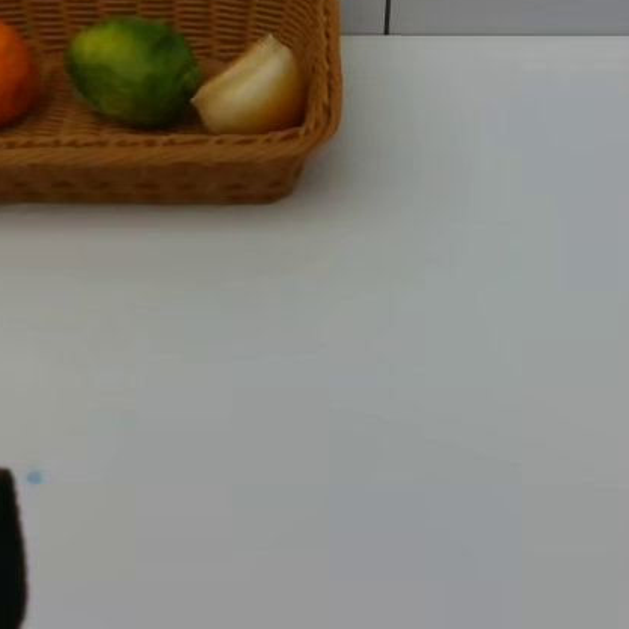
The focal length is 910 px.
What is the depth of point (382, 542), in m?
0.395
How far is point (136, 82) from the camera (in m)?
0.537
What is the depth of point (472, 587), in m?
0.380
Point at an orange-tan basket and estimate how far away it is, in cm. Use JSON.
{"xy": [65, 154], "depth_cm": 48.1}
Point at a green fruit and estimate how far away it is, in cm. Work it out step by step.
Location: (133, 67)
Edges: (74, 39), (190, 97)
Span in pixels = sqrt((190 - 74)^2 + (97 - 39)^2) = 130 px
Actual span: about 7.5 cm
Distance from the camera = focal length * actual span / span in pixels = 910 * 7.5 / 130 = 52.5 cm
